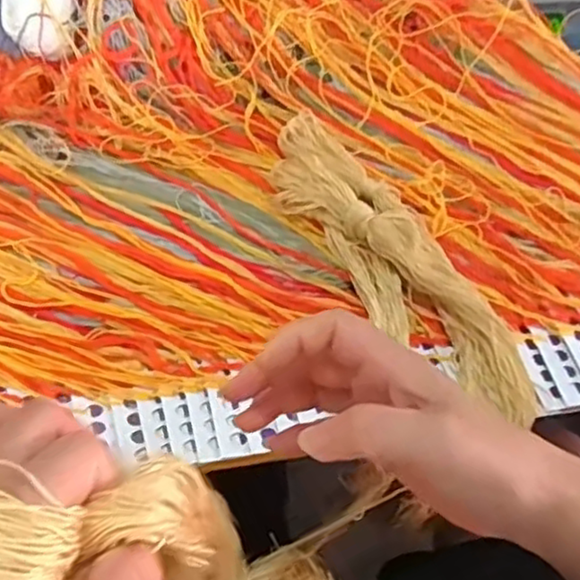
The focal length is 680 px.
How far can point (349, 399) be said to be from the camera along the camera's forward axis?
340 millimetres

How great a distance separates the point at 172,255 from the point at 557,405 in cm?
29.5

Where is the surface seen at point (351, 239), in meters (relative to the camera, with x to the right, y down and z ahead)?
(0.045, -0.036, 0.535)

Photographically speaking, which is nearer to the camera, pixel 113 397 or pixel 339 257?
pixel 113 397

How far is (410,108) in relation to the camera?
601 mm

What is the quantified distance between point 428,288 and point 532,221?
114 millimetres

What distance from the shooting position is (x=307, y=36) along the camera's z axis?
60.3 centimetres

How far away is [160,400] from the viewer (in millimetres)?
463

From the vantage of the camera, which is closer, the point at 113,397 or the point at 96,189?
the point at 113,397

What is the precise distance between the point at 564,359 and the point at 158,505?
0.377 meters

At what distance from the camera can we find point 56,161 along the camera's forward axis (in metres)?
0.536

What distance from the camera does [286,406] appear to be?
0.346 m

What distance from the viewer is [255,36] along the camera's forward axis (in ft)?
1.927

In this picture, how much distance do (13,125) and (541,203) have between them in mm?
428

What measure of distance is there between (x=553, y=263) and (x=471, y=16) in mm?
230

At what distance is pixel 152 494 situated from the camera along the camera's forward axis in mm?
227

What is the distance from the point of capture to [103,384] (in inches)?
18.25

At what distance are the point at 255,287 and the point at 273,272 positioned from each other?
0.79 inches

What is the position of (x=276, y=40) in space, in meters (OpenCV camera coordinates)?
(-0.015, -0.207, 0.592)

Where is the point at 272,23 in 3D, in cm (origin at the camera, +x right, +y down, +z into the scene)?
(-1.9, -22.1, 59.4)
